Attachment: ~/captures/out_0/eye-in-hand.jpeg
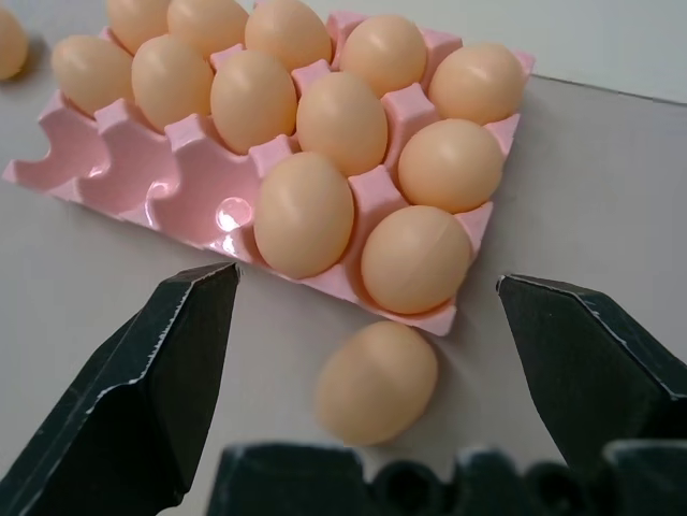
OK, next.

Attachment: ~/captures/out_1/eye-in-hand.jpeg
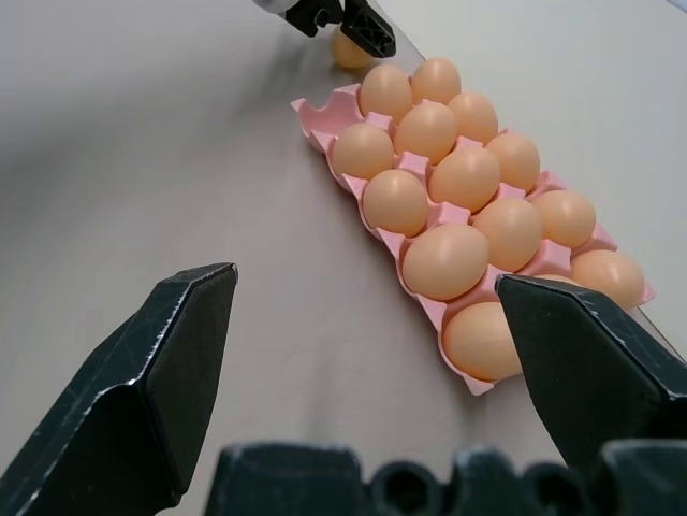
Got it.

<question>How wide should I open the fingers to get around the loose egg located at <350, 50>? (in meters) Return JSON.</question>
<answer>{"value_m": 0.023}</answer>
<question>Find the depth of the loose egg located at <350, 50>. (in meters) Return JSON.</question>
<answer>{"value_m": 0.369}</answer>
